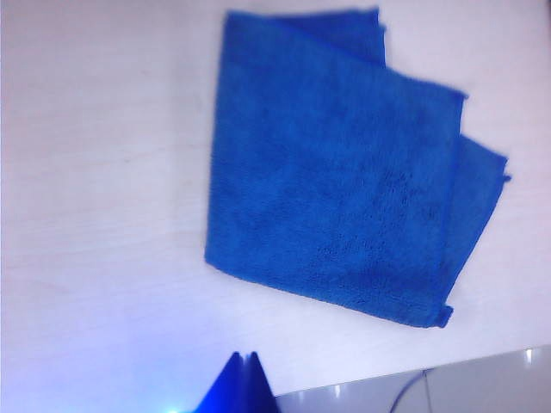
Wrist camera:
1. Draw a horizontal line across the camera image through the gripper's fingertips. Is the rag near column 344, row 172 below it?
no
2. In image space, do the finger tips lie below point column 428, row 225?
yes
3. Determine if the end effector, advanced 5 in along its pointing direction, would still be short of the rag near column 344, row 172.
yes
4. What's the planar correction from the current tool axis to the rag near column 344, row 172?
0.048 m right and 0.036 m down
